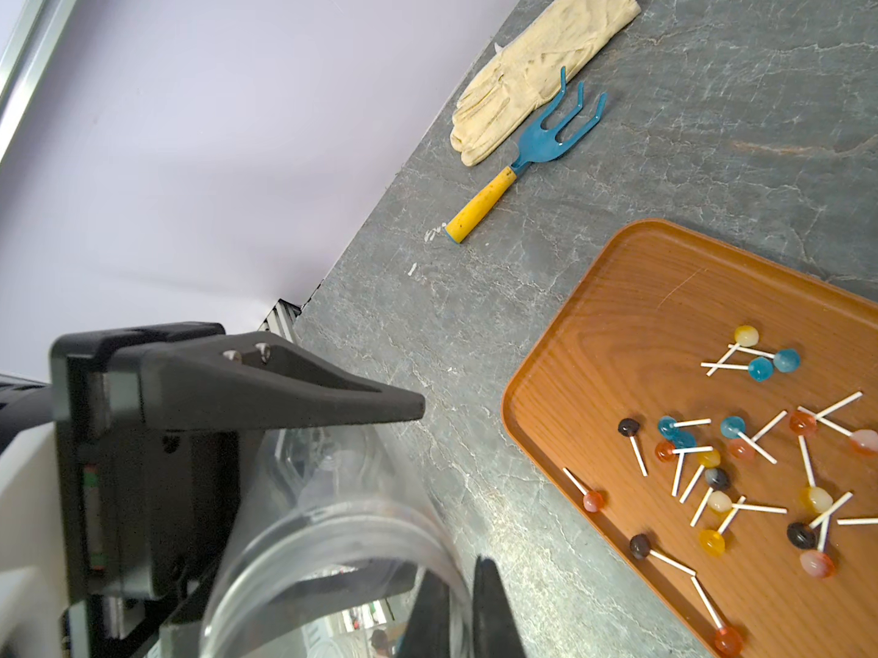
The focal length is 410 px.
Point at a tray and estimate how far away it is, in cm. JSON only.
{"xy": [625, 303], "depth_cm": 35.9}
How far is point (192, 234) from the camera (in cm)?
59.5
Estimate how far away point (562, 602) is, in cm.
32.6
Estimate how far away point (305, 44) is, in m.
0.53
